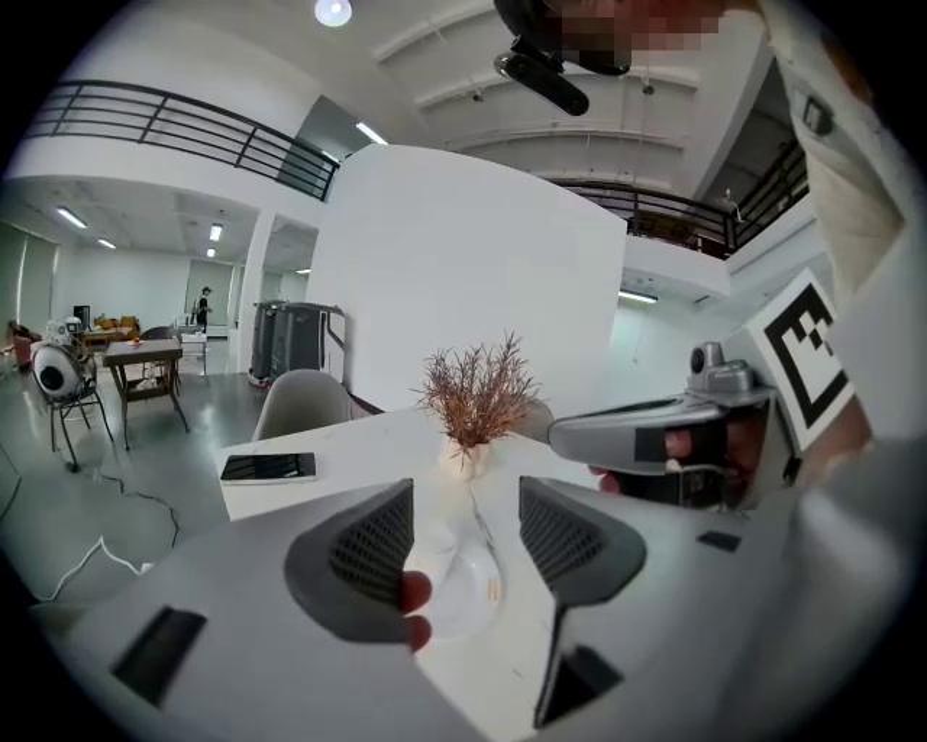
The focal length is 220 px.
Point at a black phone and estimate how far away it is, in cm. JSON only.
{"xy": [284, 467], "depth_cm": 28.9}
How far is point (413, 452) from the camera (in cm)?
46.9
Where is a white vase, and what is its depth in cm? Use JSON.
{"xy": [465, 464], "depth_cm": 39.1}
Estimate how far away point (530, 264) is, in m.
1.420
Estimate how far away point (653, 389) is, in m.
3.181
